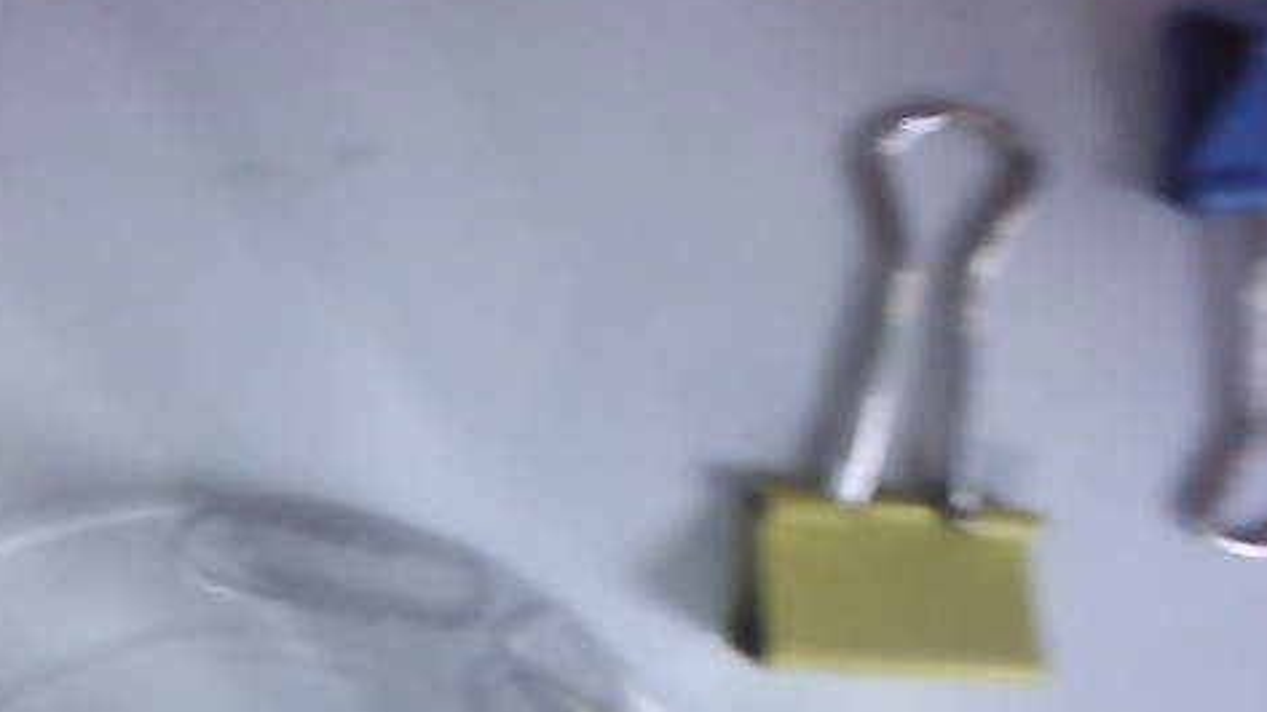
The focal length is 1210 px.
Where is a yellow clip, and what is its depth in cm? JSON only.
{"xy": [861, 579], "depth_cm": 10.6}
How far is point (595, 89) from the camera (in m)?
0.097
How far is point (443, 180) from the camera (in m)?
0.098
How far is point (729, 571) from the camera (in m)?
0.113
